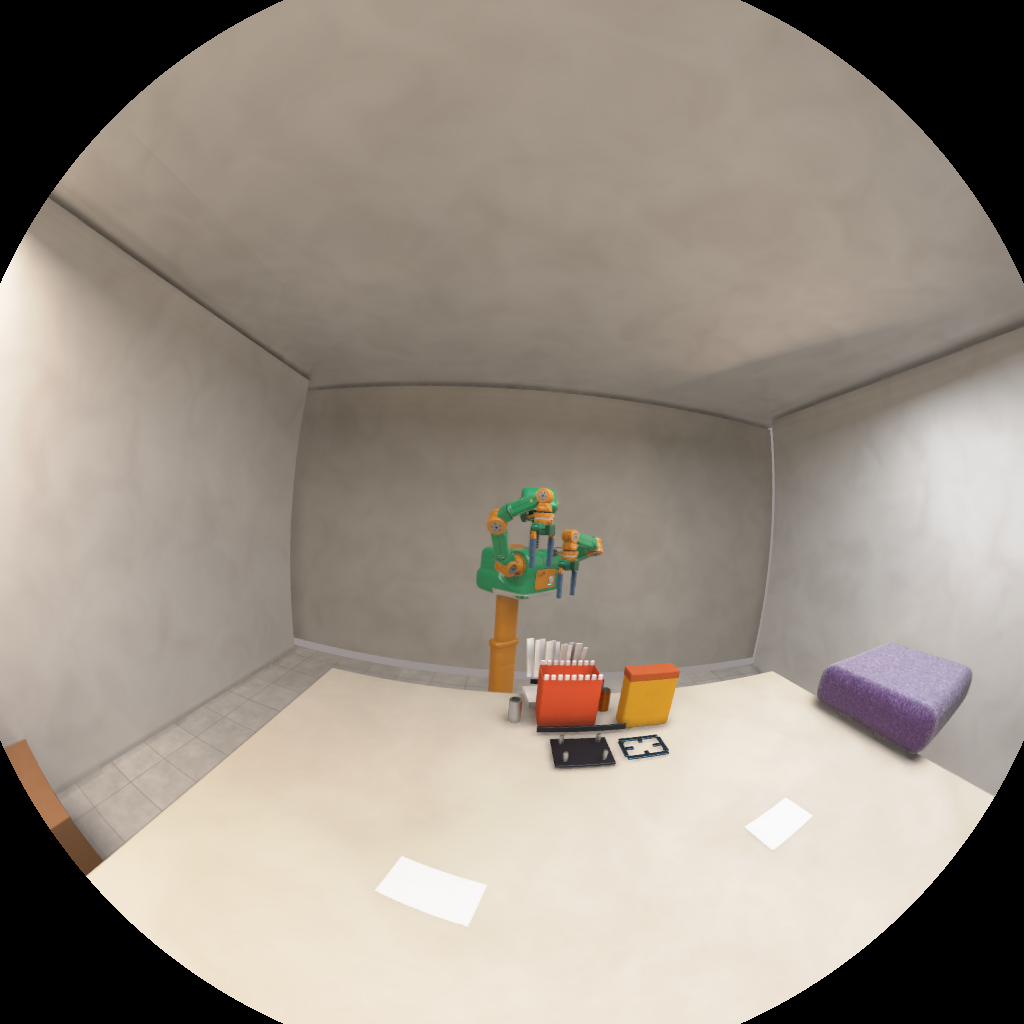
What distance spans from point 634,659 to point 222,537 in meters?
3.645

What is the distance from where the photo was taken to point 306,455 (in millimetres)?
2920

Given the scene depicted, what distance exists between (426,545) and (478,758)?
89.60 inches

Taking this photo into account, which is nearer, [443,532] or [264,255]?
[264,255]

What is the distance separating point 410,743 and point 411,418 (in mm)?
2702

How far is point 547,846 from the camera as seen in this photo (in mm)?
461

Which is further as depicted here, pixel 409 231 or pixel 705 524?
pixel 705 524

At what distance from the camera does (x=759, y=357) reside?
1700 mm

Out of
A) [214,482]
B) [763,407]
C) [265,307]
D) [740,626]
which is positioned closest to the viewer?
[265,307]

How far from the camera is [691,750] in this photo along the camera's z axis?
30.09 inches

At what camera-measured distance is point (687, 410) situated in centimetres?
300.0

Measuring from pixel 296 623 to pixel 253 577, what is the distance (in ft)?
3.389

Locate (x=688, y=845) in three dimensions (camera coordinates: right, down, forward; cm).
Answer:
(38.4, 72.6, 40.2)

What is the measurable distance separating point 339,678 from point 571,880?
1105 millimetres

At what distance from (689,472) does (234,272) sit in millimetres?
3832

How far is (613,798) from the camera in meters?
0.608

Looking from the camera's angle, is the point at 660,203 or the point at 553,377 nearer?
the point at 660,203

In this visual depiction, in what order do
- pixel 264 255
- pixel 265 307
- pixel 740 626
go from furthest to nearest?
pixel 740 626 > pixel 265 307 > pixel 264 255

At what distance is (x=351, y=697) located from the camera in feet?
3.283

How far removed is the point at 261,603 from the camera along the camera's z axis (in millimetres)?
2190

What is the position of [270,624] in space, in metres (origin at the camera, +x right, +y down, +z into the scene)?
(-2.086, 0.972, 2.289)

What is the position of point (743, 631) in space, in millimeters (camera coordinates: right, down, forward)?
(2533, 1308, 2936)

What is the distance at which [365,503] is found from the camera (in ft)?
9.579
